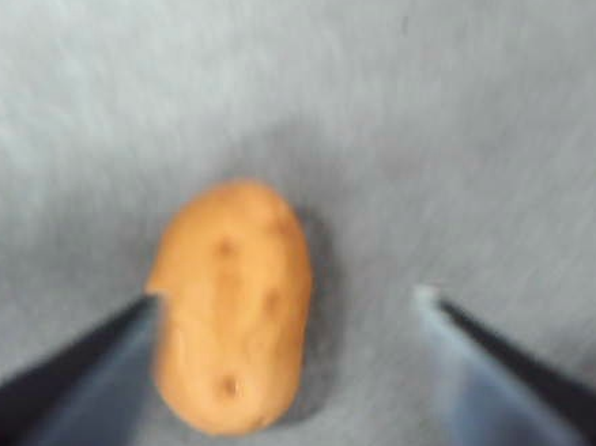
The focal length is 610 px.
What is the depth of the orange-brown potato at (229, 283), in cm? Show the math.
Real size ≈ 9.0 cm
Opposite edges: (229, 181), (229, 435)
Size in the image = 435 - 181 = 254 px
Distance = focal length × real size / size in the image = 610 × 9.0 / 254 = 21.6 cm
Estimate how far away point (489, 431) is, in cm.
9.2
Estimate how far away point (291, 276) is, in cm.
22.0
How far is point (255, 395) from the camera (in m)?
0.208
